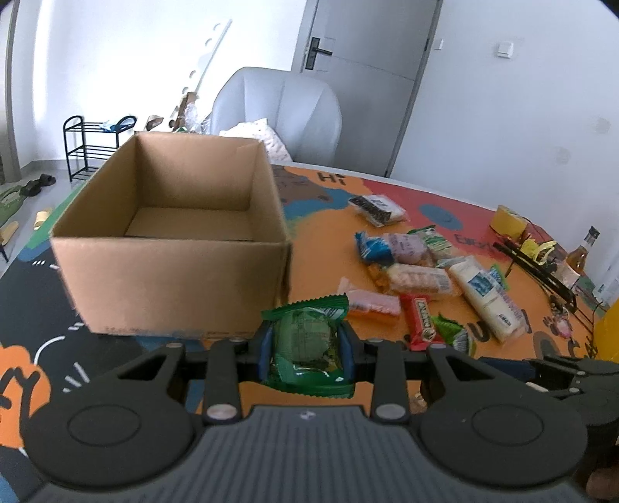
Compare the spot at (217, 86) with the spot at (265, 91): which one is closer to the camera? The spot at (265, 91) is closest.
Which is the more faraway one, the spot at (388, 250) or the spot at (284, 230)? The spot at (388, 250), I'd say.
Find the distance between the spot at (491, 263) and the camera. I'd say 42.7 centimeters.
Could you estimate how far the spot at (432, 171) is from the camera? Maybe 157.5 centimeters.
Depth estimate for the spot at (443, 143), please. Around 145.2 centimeters.
